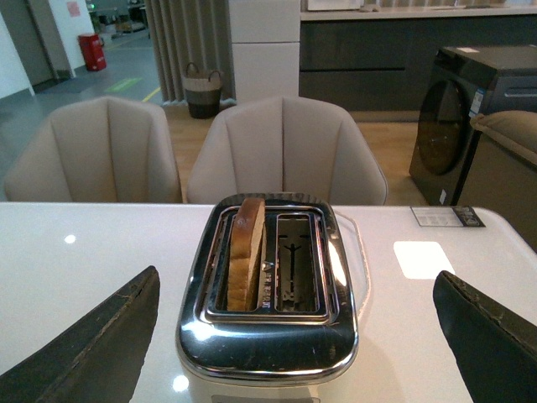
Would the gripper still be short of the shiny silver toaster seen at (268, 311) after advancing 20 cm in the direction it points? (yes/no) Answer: No.
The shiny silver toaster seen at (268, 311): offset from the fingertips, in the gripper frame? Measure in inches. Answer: Shift 0.3 in to the left, 6.0 in down and 4.9 in forward.
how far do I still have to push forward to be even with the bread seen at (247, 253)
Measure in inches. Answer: It's 6.4 in.
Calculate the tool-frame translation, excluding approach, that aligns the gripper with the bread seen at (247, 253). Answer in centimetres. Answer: The sideways and vertical offset from the gripper's axis to the bread seen at (247, 253) is 2.7 cm to the left and 11.7 cm down.
